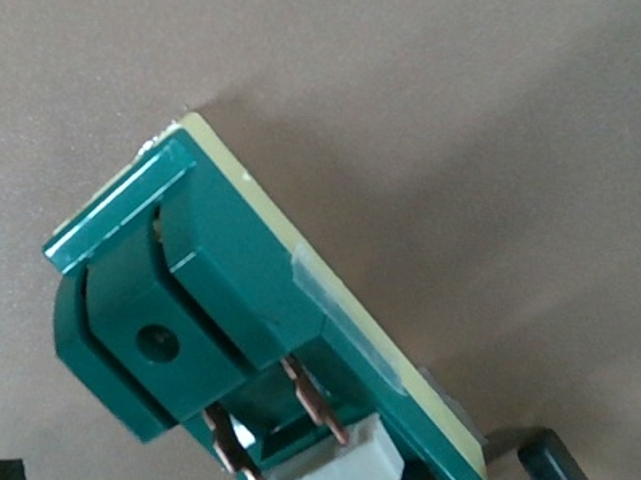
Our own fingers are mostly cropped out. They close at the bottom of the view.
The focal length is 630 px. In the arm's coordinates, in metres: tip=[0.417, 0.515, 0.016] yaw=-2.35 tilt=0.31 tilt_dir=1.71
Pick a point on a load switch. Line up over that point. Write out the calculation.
Load switch: pixel (200, 321)
Going straight down, the gripper lands at: (226, 424)
Gap right in the image ≈ 0.007 m, ignoring height (the point only appears left of the landing spot because of the viewpoint)
Gap up in the image ≈ 0.059 m
Image right, in the arm's axes = (cos(yaw), sin(yaw)) = (cos(-2.35), sin(-2.35)) = (-0.703, -0.711)
Image up, in the arm's axes = (-sin(yaw), cos(yaw)) = (0.711, -0.703)
Move = gap right * image right + gap up * image up = 0.007 * (-0.703, -0.711) + 0.059 * (0.711, -0.703) = (0.037, -0.046) m
Target = tip + move = (0.417, 0.515) + (0.037, -0.046) = (0.454, 0.469) m
Length of the move = sqrt(0.037^2 + (-0.046)^2) = 0.059 m
Lined up to begin with (within 0.02 m)? 0.059 >= 0.02, so no
